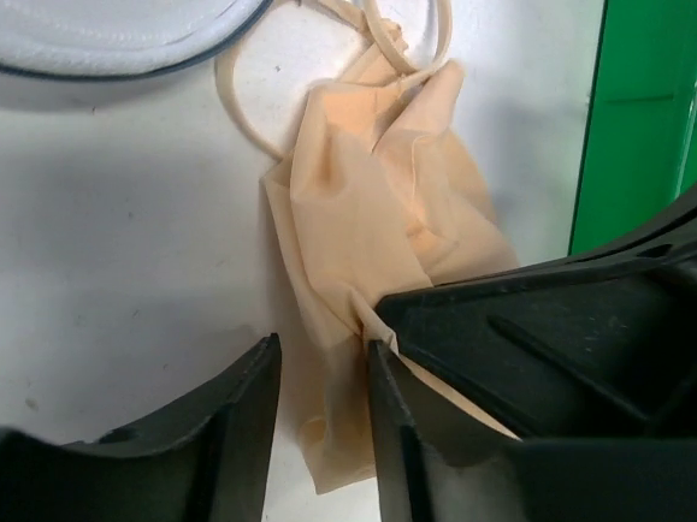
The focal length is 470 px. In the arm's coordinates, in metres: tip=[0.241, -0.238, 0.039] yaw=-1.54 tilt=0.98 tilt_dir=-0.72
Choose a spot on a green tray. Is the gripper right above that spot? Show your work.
Green tray: at (657, 125)
Where the gripper would land: (322, 347)
Offset right in the image ≈ 0.252 m
Offset up in the image ≈ 0.086 m
Image right, in the arm's axes = (cos(yaw), sin(yaw)) = (cos(-1.54), sin(-1.54)) = (0.031, -1.000)
Image up, in the arm's axes = (-sin(yaw), cos(yaw)) = (1.000, 0.031)
Move = offset right × image right + offset up × image up = 0.252 × (0.031, -1.000) + 0.086 × (1.000, 0.031) = (0.094, -0.249) m
Target = tip + move = (0.241, -0.238) + (0.094, -0.249) = (0.335, -0.487) m
Distance to move = √(0.094² + (-0.249)²) = 0.266 m
Lined up (within 0.02 m)? 0.266 ≥ 0.02, so no
